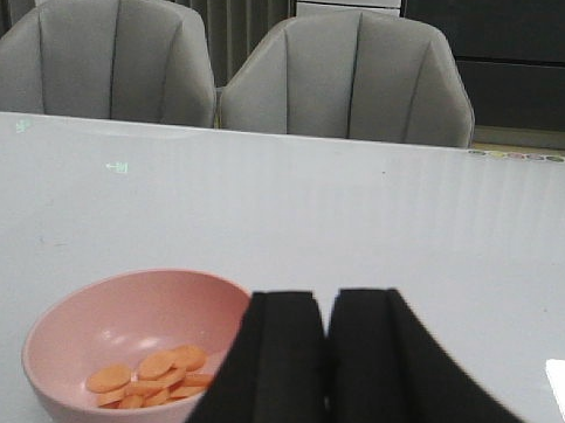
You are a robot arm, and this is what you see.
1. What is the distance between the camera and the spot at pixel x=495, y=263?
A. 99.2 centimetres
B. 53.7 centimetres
B
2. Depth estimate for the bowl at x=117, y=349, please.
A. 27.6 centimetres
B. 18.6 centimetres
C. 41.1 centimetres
C
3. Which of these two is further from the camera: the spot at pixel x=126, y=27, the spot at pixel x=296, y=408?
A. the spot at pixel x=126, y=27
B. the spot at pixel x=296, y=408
A
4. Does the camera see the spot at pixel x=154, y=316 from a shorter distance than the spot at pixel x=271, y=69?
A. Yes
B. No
A
